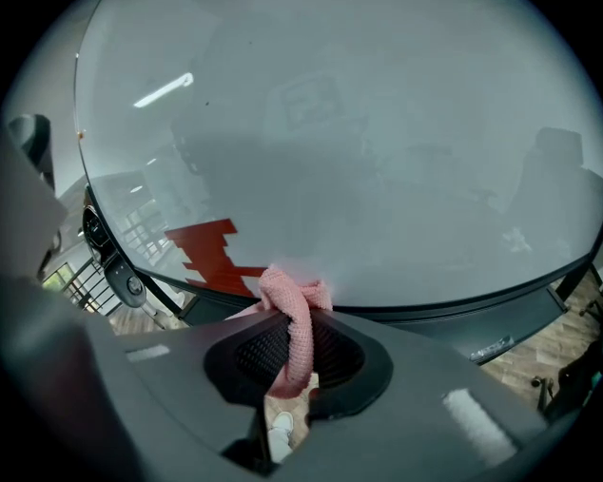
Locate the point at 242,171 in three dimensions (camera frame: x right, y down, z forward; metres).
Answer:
(-0.032, -0.037, 0.070)

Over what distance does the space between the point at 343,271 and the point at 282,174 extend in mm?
69

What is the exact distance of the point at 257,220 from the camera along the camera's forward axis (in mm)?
85

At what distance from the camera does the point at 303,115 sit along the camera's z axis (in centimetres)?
4.9

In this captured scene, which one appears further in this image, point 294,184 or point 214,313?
point 214,313

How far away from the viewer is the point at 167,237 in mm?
124

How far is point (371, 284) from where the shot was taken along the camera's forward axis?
9.2 centimetres

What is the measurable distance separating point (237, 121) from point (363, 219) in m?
0.08

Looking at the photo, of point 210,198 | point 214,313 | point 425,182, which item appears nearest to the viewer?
point 425,182

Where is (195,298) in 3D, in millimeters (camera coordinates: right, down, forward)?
(-147, 80, 167)

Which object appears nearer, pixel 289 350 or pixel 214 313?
pixel 289 350

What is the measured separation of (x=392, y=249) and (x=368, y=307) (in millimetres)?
58

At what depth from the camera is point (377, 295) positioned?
96 mm

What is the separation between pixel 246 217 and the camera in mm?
85

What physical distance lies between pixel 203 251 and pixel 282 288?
0.08 meters

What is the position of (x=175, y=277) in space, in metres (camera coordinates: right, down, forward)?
(-0.199, 0.058, 0.182)

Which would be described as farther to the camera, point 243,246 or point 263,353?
point 243,246

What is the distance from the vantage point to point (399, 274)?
0.270ft

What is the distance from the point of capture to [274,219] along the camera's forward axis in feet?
0.27

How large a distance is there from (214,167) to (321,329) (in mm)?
121

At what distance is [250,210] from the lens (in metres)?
0.08

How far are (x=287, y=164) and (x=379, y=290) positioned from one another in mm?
100

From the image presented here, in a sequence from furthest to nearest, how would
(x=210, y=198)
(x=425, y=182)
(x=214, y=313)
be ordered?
(x=214, y=313) → (x=210, y=198) → (x=425, y=182)
